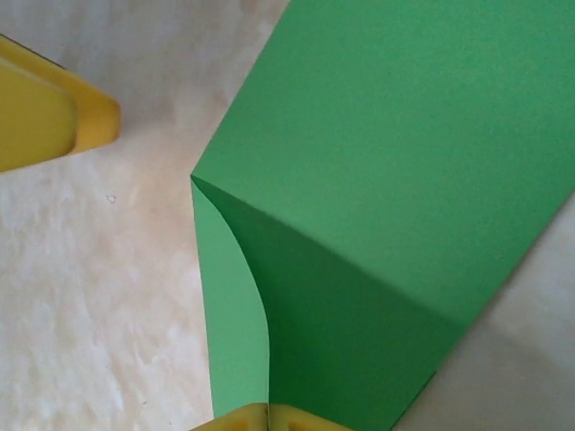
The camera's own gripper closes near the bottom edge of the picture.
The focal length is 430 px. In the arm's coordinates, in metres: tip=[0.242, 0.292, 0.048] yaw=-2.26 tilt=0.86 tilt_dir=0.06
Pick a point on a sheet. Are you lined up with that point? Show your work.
Sheet: at (405, 163)
Spot straight below the gripper: (336, 406)
Offset right in the picture ≈ 0.023 m
Offset up in the picture ≈ 0.064 m
Picture right, in the arm's axes = (cos(yaw), sin(yaw)) = (cos(-2.26), sin(-2.26)) = (-0.636, -0.772)
Picture up, in the arm's axes = (-sin(yaw), cos(yaw)) = (0.772, -0.636)
Move = offset right · picture right + offset up · picture up = 0.023 · (-0.636, -0.772) + 0.064 · (0.772, -0.636) = (0.035, -0.058) m
Target = tip + move = (0.242, 0.292) + (0.035, -0.058) = (0.277, 0.234) m
Length of the move = √(0.035² + (-0.058)²) = 0.068 m
Lined up (within 0.02 m)? 0.068 ≥ 0.02, so no
